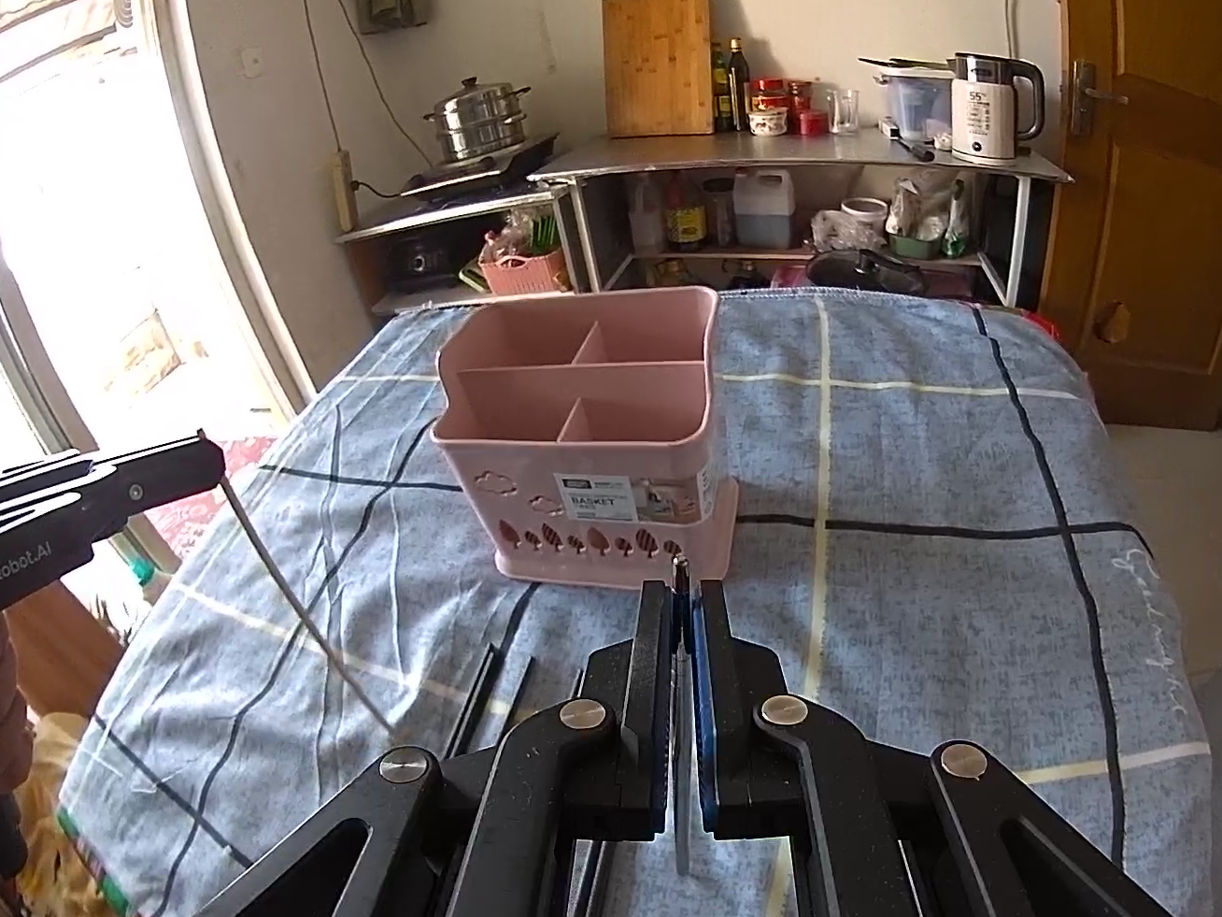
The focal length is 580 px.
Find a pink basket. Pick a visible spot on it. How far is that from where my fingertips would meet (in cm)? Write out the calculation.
Where the fingertips would meet: at (679, 613), depth ≈ 12.9 cm
Pink basket: at (546, 479), depth ≈ 28.6 cm
Ahead = object depth - fingertip depth = 28.6 - 12.9 = 15.7 cm
Right of the fingertips ≈ -6.6 cm
Down from the fingertips ≈ -2.4 cm
Total distance = sqrt(ahead^2 + right^2 + down^2) = sqrt(15.7^2 + (-6.6)^2 + (-2.4)^2) = 17.2 cm
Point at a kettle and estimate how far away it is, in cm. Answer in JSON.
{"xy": [987, 99], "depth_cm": 85.5}
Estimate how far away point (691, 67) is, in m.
1.277
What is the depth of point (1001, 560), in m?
0.299
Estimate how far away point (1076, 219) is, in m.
1.028
